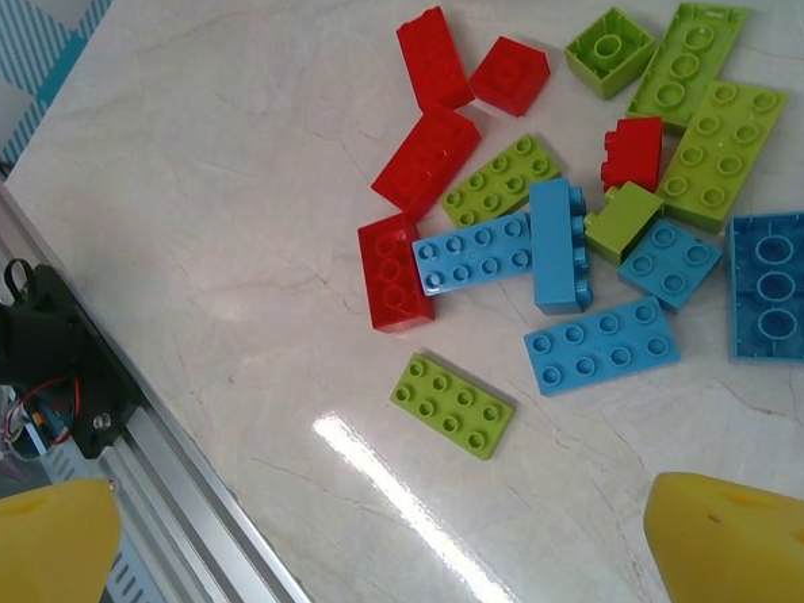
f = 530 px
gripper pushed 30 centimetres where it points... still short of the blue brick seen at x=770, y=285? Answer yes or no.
no
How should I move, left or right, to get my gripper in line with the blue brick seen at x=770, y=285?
right
